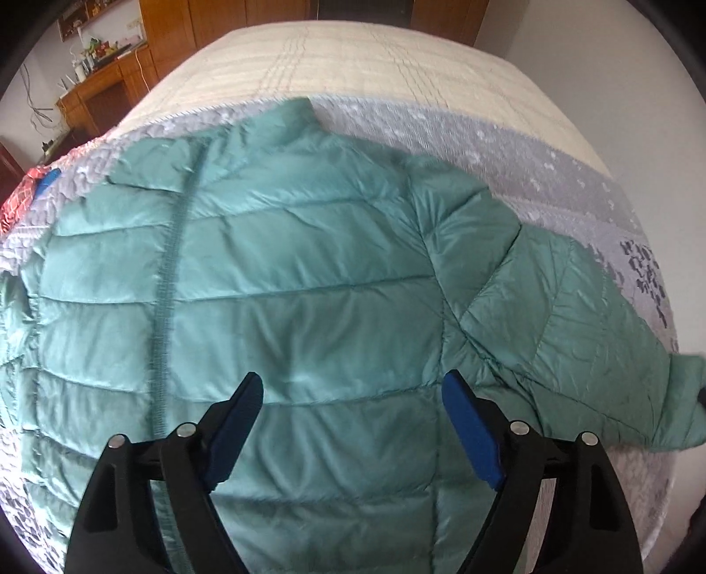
[INFO] depth gap the grey patterned bedspread at (552,177) vs the green quilted jacket at (287,274): 11.3 cm
[INFO] the spot at (246,508) distance to camera: 9.8 cm
[INFO] farthest of the spot at (244,415) and the spot at (424,223): The spot at (424,223)
[INFO] depth of the spot at (376,286): 15.1 cm
[INFO] lens-to-spot at (284,137) distance: 17.6 cm
[INFO] the spot at (362,248) distance from viewpoint: 15.8 cm
[INFO] true distance the green quilted jacket at (287,274) to the spot at (284,137): 11.4 cm
[INFO] the spot at (285,93) z distance from camera: 26.0 cm
